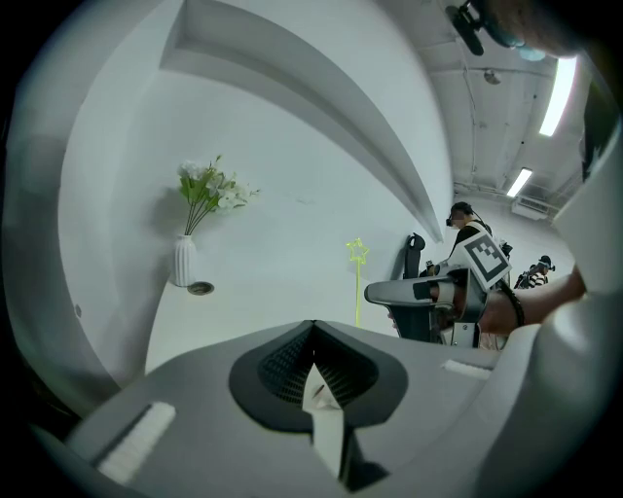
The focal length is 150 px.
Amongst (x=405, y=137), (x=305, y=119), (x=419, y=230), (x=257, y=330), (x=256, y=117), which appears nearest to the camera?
(x=257, y=330)

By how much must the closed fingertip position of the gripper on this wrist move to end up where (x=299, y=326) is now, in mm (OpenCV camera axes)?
(-17, 2, -14)

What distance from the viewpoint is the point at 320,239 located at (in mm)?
643

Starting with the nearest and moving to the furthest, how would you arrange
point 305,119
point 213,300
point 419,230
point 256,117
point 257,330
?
point 257,330 < point 213,300 < point 256,117 < point 305,119 < point 419,230

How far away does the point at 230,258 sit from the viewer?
428mm

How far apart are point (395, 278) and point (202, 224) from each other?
1733 millimetres

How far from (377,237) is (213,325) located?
99.7 centimetres

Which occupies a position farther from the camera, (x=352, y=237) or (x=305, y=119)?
(x=352, y=237)

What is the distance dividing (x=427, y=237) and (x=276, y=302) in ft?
8.96

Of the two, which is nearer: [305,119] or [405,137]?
[305,119]

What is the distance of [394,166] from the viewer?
83.3 centimetres

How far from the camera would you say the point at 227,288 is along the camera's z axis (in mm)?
356

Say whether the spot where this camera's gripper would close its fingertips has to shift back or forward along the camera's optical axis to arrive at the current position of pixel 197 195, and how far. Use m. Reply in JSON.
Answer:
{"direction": "forward", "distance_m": 0.146}

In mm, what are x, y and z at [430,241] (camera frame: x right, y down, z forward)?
(2302, -119, 2384)

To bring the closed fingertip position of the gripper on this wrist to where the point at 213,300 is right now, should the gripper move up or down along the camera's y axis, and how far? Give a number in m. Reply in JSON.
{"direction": "down", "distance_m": 0.068}

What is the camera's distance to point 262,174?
0.42 meters

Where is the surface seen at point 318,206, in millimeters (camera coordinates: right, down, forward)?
(30, -169, 585)

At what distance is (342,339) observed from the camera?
7.6 centimetres

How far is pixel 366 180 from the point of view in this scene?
0.73 metres

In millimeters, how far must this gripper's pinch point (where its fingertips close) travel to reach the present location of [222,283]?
371

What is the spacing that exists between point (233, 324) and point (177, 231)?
0.28m

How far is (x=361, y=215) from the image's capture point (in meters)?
0.78

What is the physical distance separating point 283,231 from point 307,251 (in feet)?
0.47

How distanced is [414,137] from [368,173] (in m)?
0.42

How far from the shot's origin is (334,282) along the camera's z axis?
24.06 inches

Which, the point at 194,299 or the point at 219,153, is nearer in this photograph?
the point at 194,299

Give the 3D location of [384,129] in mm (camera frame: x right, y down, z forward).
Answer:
(336, -542, 524)
